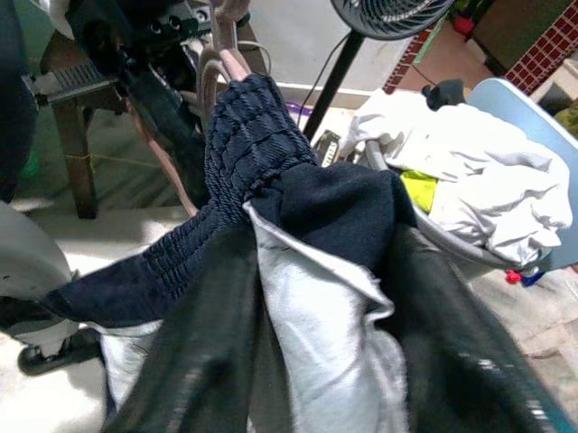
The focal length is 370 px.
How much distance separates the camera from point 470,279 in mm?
558

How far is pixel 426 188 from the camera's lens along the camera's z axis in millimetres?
529

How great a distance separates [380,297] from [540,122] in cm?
77.1

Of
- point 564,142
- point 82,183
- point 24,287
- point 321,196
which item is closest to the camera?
point 321,196

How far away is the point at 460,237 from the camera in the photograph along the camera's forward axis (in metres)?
0.494

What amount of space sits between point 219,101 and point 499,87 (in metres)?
0.796

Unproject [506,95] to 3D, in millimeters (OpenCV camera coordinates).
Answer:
(424, -228, 714)

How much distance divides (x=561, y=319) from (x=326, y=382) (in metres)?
1.688

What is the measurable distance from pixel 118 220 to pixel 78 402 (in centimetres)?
45.4

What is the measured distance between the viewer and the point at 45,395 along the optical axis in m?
0.741

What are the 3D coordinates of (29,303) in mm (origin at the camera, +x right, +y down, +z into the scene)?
(-319, 113, 449)

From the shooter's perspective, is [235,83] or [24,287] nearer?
[235,83]

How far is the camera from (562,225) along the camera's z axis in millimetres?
504

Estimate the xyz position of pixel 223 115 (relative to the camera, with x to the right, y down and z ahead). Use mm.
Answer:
(-17, -24, 92)

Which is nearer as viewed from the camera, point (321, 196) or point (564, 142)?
point (321, 196)

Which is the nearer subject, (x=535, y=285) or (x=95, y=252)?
(x=95, y=252)

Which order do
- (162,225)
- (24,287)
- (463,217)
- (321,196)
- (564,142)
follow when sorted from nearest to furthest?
1. (321,196)
2. (24,287)
3. (463,217)
4. (564,142)
5. (162,225)

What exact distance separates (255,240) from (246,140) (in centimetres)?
2.8

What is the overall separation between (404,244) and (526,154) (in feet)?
1.829

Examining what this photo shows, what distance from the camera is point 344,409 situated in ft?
0.202

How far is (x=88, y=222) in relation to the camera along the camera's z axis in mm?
981

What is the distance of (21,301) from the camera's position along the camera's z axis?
1.438 ft

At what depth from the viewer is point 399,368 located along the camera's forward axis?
0.061 metres
